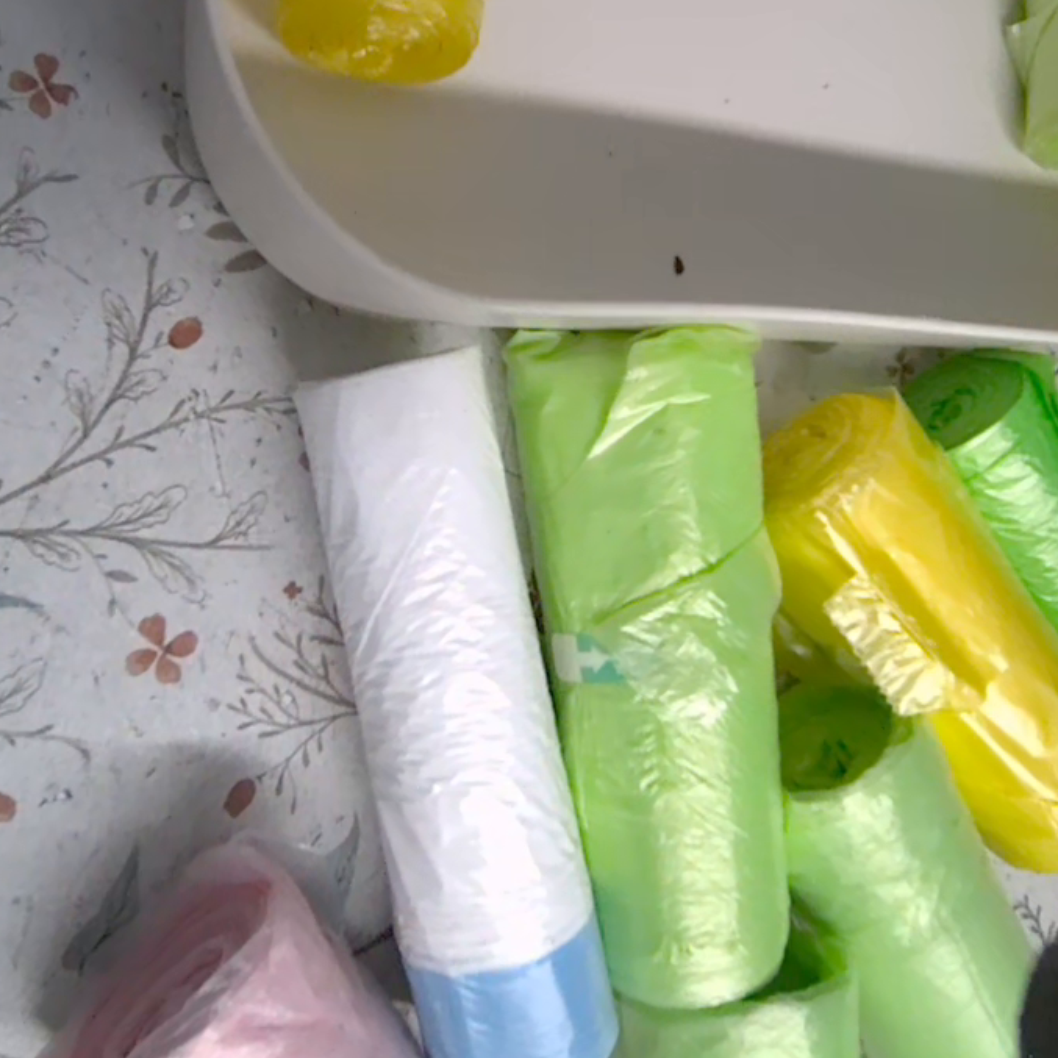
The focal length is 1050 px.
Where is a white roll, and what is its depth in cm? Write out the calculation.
Position in the image: (424, 560)
Edge pixels: (367, 752), (554, 714)
Span in pixels = √((554 − 367)² + (752 − 714)²) = 191 px
Physical span ≈ 3.9 cm
Depth = focal length × physical span ÷ span in pixels = 1050 × 3.9 ÷ 191 = 21.4 cm
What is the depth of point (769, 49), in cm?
29.2
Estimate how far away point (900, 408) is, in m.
0.260
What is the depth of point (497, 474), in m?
0.217
